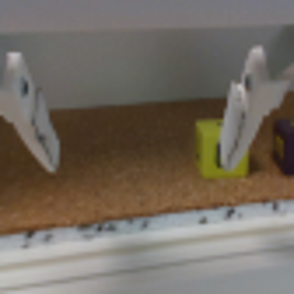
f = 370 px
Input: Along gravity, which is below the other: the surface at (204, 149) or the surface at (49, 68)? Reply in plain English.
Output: The one that's lower is the surface at (204, 149).
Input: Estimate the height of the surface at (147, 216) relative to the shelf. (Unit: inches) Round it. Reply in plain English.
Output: The surface at (147, 216) is 0 in above the shelf.
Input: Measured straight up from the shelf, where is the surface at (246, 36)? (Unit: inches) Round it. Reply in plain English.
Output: The surface at (246, 36) is 3 in above the shelf.
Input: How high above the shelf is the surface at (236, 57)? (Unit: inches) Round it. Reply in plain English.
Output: The surface at (236, 57) is 2 in above the shelf.
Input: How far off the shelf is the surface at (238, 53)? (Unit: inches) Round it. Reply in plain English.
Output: Relative to the shelf, the height of the surface at (238, 53) is 2 in.
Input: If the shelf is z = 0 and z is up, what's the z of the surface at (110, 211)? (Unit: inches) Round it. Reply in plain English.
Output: Relative to the shelf, the height of the surface at (110, 211) is 0 in.
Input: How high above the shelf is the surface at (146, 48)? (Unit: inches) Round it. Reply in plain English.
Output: The surface at (146, 48) is 3 in above the shelf.
